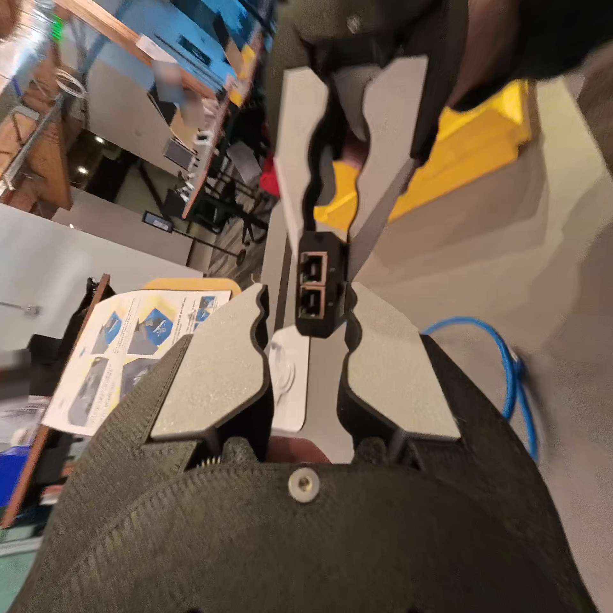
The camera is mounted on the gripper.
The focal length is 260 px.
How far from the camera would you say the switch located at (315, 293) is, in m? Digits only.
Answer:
0.130
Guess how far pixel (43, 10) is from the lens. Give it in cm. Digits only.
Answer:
278.5
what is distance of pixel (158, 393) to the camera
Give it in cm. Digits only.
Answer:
7.1
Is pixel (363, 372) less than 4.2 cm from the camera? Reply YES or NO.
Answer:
NO
